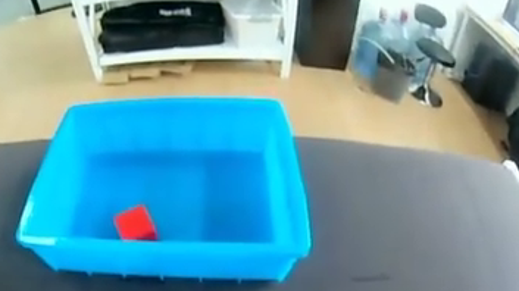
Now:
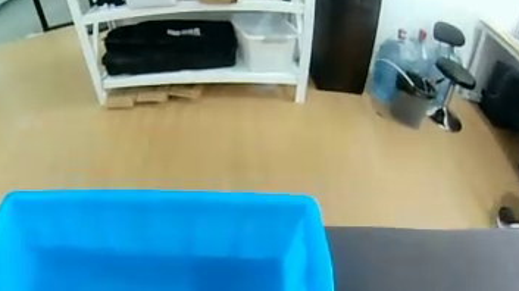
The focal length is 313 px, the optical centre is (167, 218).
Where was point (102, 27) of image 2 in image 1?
[97, 8]
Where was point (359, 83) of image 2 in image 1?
[342, 59]
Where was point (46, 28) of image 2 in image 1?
[38, 11]
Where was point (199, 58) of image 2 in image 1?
[189, 36]
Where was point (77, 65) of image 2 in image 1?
[70, 45]
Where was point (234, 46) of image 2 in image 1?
[222, 25]
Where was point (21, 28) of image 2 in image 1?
[12, 12]
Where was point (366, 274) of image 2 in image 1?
[327, 167]
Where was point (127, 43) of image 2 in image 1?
[121, 22]
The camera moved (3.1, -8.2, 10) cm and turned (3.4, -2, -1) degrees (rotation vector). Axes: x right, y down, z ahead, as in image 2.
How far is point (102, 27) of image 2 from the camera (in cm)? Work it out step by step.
Match in image 1: (97, 8)
Lens distortion: too large to triangulate
Depth ≈ 164.1 cm
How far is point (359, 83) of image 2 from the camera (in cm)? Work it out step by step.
Match in image 1: (342, 59)
Lens distortion: too large to triangulate
Depth ≈ 143.2 cm
